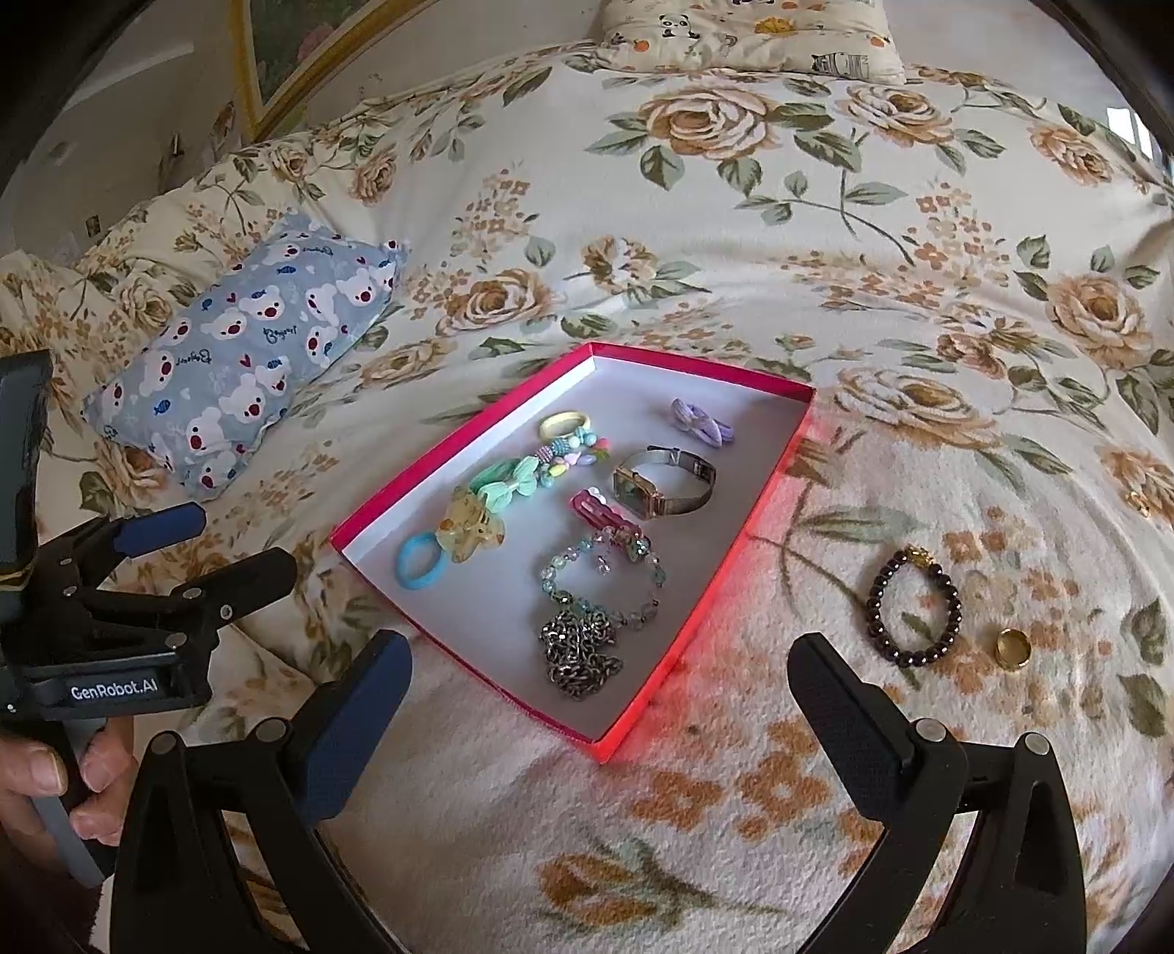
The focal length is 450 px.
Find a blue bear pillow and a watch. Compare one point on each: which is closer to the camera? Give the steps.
Blue bear pillow: pixel (221, 372), depth ~ 44.8 cm
Watch: pixel (637, 494), depth ~ 26.5 cm
Comparison: 26.5 < 44.8
Closer to the camera: watch
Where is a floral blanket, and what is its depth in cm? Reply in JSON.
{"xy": [797, 260], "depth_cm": 45.8}
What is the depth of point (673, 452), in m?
0.296
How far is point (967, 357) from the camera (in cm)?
33.1
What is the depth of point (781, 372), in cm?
36.2
